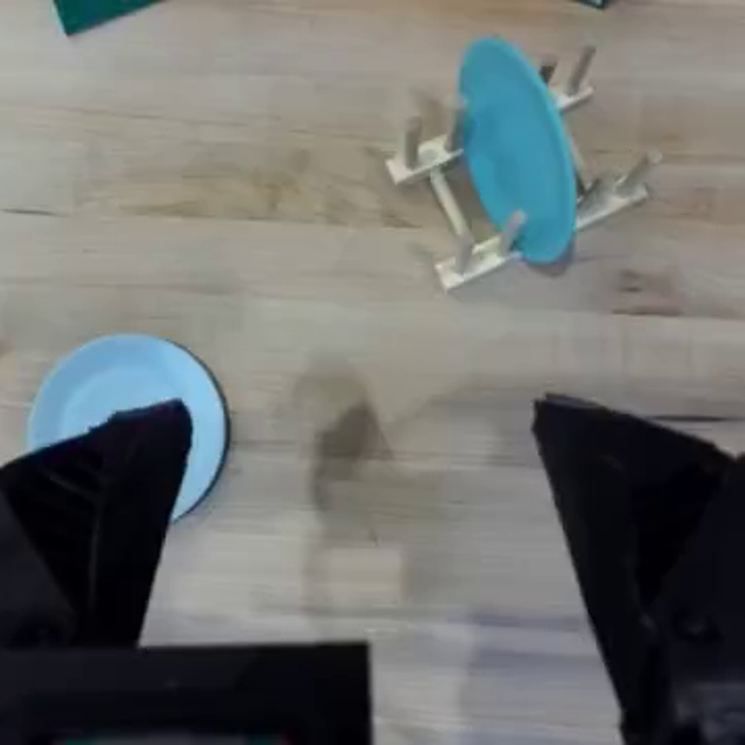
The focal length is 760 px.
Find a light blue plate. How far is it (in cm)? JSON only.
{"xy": [516, 141], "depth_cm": 37.2}
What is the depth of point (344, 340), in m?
0.443
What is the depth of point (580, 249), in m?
0.441
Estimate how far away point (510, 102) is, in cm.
36.3
